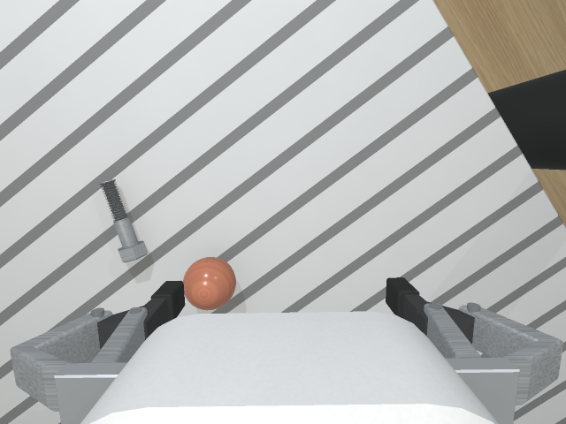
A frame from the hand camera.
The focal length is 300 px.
Say the depth of pixel (537, 308).
A) 14 centimetres
B) 27 centimetres
=> B)
depth from camera for pixel (348, 101)
A) 23 centimetres
B) 14 centimetres
=> A)
Please identify which of pixel (96, 285) and the ball near (209, 283) is nearest the camera.
A) pixel (96, 285)
B) the ball near (209, 283)
=> B)
Let me check the distance from the bolt near (123, 225) to pixel (223, 281).
A) 6 centimetres
B) 13 centimetres
C) 9 centimetres
=> C)
If you measured from the camera, would the bolt near (123, 225) or pixel (545, 309) be closer?
A) the bolt near (123, 225)
B) pixel (545, 309)
=> A)
How far does pixel (285, 29) lie from the point of view of this shot?
A) 53 centimetres
B) 82 centimetres
C) 22 centimetres
D) 34 centimetres
=> C)
Give me the depth of pixel (223, 281).
A) 7 centimetres
B) 39 centimetres
C) 12 centimetres
D) 22 centimetres
=> D)
distance from camera to pixel (92, 228)?
A) 37 centimetres
B) 16 centimetres
C) 24 centimetres
=> C)
